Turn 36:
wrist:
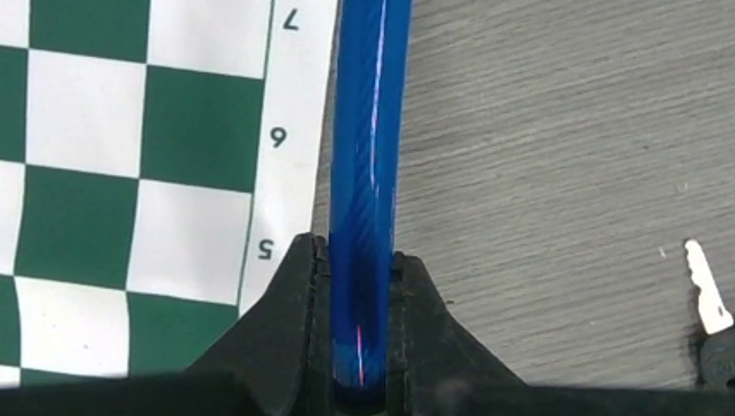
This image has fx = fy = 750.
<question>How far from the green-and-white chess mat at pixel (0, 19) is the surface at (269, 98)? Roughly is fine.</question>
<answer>Roughly 86 millimeters</answer>
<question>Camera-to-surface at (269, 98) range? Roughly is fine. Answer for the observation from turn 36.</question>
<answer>Roughly 233 millimeters</answer>
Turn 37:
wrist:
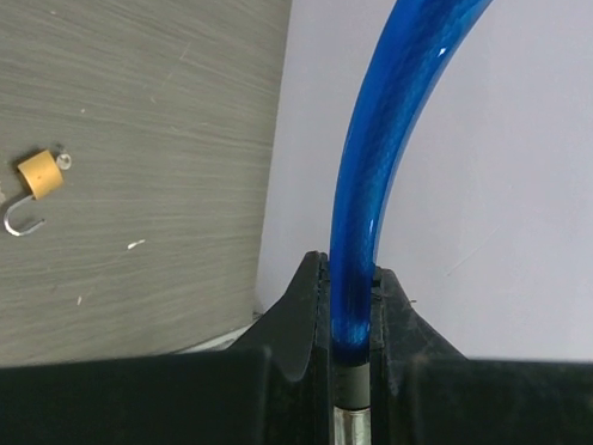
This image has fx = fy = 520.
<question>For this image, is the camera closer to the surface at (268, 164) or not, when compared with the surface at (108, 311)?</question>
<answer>No</answer>
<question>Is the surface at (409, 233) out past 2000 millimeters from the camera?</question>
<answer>No</answer>
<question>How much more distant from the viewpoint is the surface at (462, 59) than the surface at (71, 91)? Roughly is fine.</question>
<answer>Roughly 242 millimeters</answer>
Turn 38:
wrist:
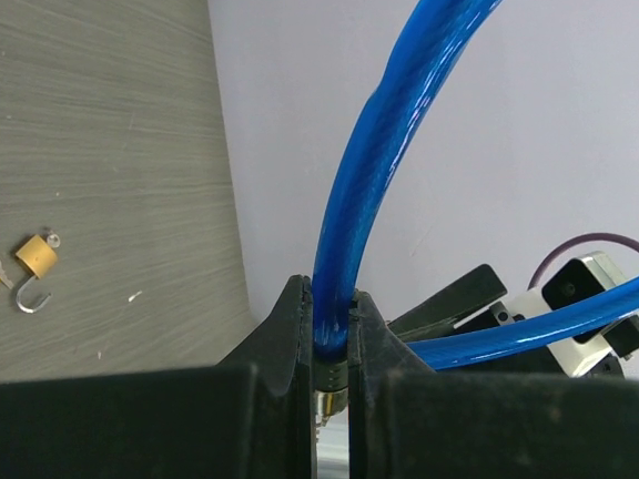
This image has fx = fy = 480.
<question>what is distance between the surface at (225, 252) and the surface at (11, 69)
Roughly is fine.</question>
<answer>Roughly 432 millimeters</answer>
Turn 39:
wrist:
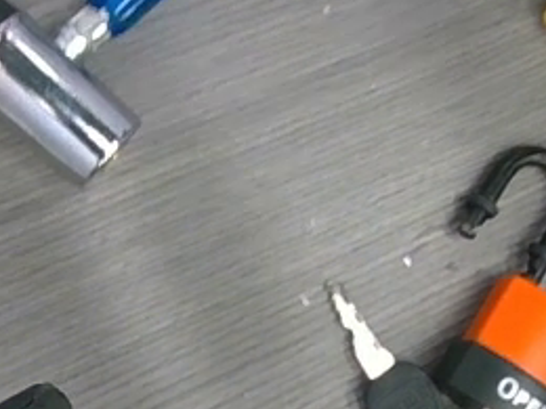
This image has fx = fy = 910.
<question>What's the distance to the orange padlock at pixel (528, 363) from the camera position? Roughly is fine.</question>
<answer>Roughly 264 millimeters</answer>
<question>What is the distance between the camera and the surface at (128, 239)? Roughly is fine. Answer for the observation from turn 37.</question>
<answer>Roughly 623 millimeters</answer>
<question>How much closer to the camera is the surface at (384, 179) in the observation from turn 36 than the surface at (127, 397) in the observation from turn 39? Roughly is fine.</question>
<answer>143 millimeters</answer>
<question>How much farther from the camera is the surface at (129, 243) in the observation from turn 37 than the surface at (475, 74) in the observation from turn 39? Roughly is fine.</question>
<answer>338 millimeters</answer>
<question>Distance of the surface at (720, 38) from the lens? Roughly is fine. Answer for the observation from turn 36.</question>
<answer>Roughly 224 millimeters</answer>
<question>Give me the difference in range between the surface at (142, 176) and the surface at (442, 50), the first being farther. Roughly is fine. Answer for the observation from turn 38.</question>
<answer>Roughly 598 millimeters</answer>
